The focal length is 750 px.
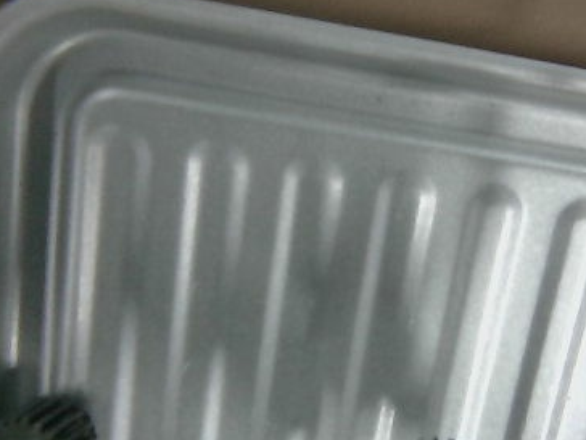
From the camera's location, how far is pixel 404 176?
16.0cm

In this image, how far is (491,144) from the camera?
0.516 ft

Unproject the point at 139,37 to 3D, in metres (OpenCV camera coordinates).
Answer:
(-0.030, -0.036, 0.156)

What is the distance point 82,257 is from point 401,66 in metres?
0.079

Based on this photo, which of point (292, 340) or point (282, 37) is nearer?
point (282, 37)

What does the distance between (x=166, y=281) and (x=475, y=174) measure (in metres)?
0.071

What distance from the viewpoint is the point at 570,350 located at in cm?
16.5

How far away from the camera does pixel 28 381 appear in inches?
6.80

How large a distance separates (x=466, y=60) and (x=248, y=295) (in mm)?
68

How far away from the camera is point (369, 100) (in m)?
0.157

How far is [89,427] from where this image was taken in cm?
17.0

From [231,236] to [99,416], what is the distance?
0.052 metres

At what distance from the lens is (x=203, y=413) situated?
6.81 inches

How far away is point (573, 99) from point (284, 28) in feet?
0.197

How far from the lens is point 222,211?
163mm

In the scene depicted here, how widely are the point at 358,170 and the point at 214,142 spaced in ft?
0.100

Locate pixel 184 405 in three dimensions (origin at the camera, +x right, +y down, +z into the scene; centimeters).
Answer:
(-2.5, 4.2, 17.3)

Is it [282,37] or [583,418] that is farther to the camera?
[583,418]

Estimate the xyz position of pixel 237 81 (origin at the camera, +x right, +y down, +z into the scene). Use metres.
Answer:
(-0.011, -0.028, 0.158)

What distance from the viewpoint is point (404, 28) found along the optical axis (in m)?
0.156

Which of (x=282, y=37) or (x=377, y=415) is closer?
(x=282, y=37)
